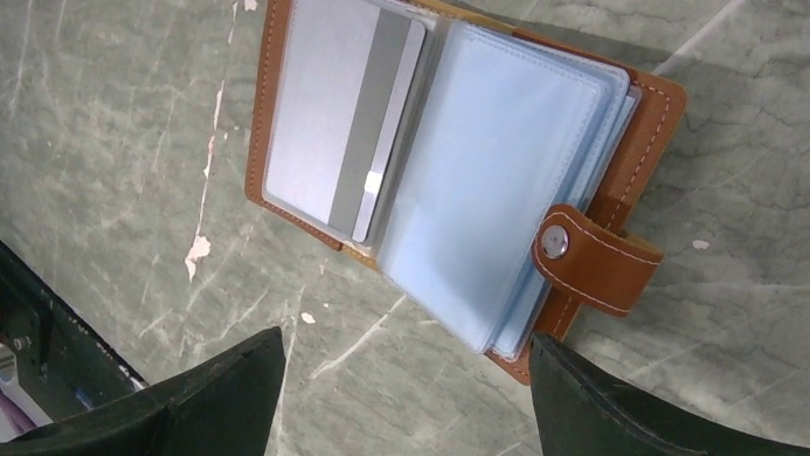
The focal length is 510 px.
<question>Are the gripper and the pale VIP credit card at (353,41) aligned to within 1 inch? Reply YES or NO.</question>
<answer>NO</answer>
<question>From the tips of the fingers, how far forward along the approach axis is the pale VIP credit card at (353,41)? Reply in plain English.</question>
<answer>4.0 inches forward.</answer>
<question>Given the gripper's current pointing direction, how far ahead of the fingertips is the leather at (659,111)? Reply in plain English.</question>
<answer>About 1.6 inches, forward only.</answer>
